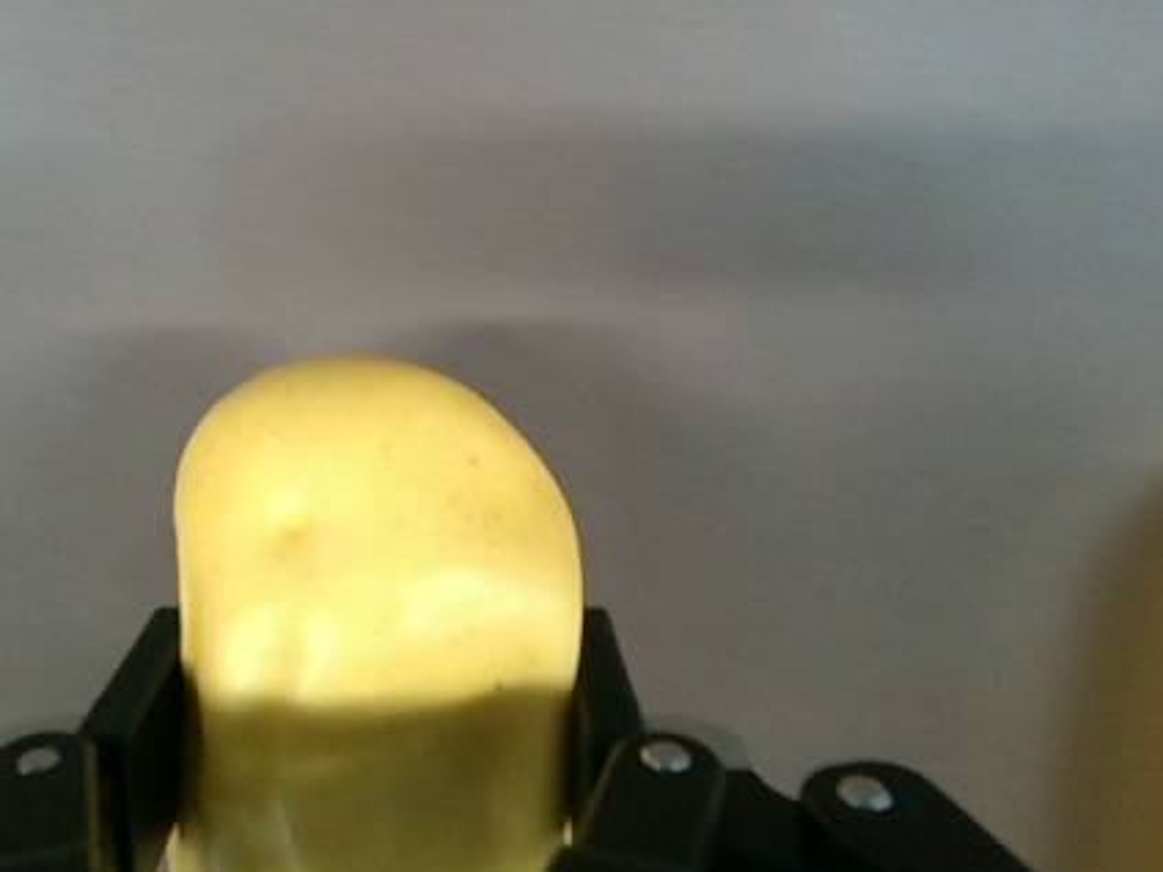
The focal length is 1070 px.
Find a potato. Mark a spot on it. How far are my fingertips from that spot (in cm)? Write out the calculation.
Where the fingertips would meet: at (381, 709), depth ≈ 16.4 cm
Potato: at (375, 540), depth ≈ 12.7 cm
Forward = object depth - fingertip depth = 12.7 - 16.4 = -3.7 cm
Right of the fingertips ≈ 0.2 cm
Down from the fingertips ≈ -3.4 cm
Total distance = sqrt(forward^2 + right^2 + down^2) = sqrt((-3.7)^2 + 0.2^2 + (-3.4)^2) = 5.0 cm
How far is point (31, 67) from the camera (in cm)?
18.5
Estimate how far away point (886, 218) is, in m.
0.198
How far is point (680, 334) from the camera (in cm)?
19.9
